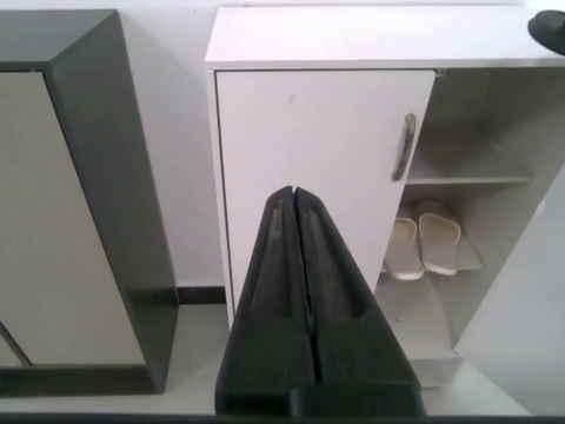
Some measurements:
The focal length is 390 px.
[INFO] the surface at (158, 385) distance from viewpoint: 88 cm
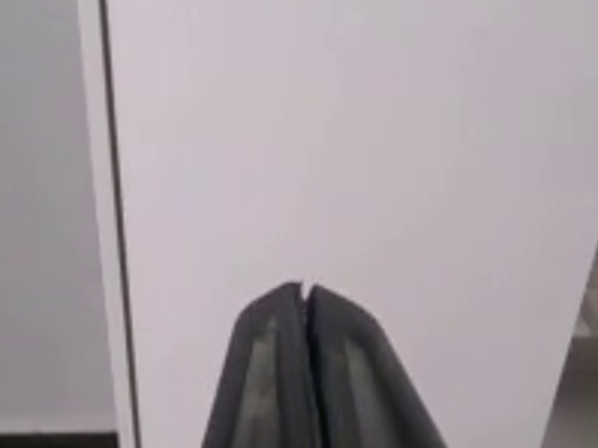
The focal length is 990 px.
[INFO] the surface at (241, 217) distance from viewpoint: 51 cm
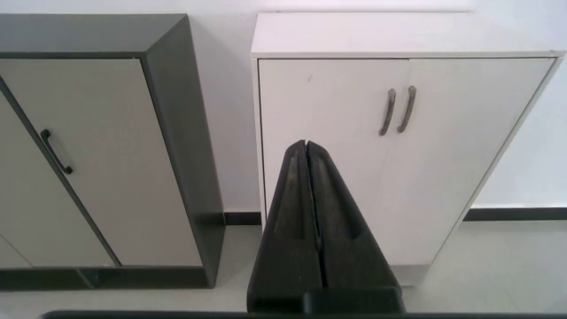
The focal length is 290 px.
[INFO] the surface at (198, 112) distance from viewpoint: 77 cm
